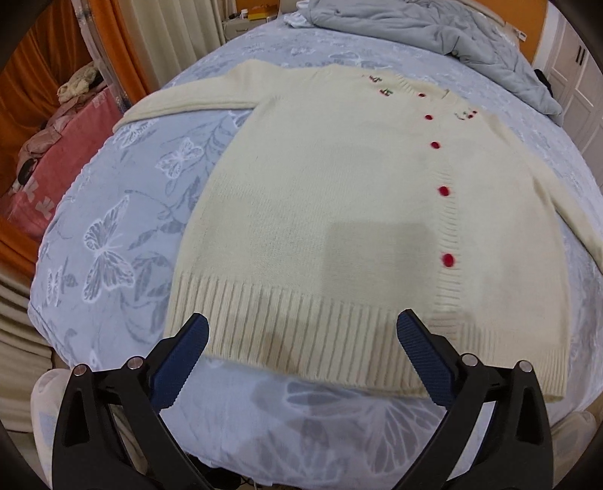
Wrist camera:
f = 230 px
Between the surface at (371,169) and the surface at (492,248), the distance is 16.1 centimetres.
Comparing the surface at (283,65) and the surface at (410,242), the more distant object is the surface at (283,65).
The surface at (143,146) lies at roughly 28.6 centimetres from the camera.
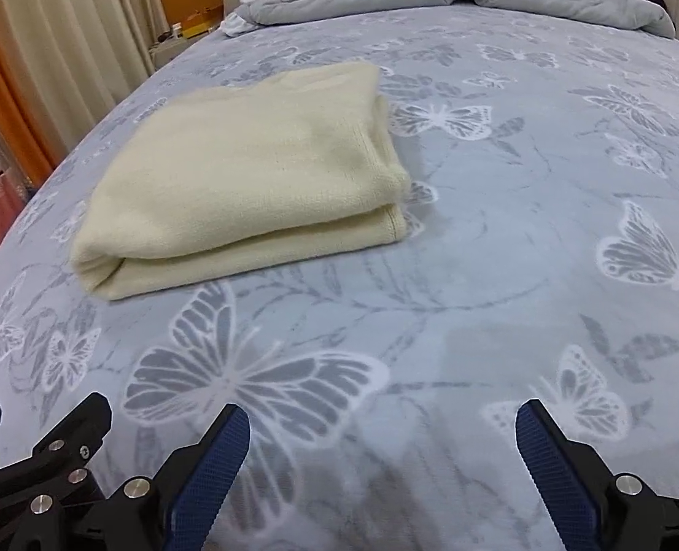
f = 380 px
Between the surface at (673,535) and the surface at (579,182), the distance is 27.6 centimetres.
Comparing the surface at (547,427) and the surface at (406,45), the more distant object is the surface at (406,45).
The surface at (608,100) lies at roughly 35.2 centimetres from the camera.
